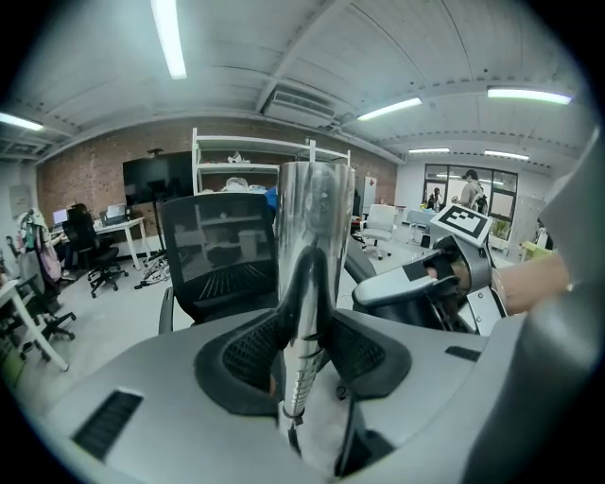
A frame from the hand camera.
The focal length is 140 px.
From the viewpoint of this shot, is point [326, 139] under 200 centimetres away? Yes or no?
no

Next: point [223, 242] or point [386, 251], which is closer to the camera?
point [223, 242]

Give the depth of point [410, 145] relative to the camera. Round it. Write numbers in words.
three hundred fifty-two centimetres

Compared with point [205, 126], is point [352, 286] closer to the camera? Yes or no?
yes

